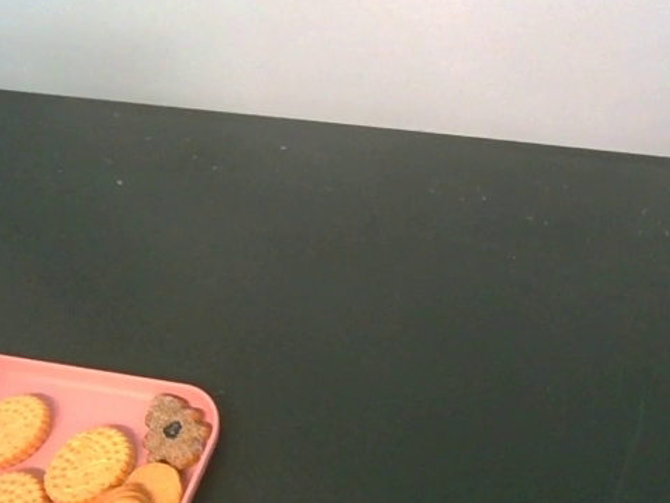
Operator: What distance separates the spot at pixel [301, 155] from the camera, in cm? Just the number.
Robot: 60.3
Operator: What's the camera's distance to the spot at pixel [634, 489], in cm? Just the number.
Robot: 34.5
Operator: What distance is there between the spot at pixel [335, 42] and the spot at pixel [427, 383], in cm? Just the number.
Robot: 35.4
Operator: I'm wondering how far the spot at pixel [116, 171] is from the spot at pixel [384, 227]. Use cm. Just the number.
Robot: 27.1
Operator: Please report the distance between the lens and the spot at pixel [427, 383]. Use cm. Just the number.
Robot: 41.3
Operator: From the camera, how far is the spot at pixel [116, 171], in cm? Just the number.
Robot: 61.3
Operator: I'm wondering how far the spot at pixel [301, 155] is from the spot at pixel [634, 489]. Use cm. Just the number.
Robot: 40.6
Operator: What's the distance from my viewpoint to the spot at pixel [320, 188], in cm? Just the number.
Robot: 56.8
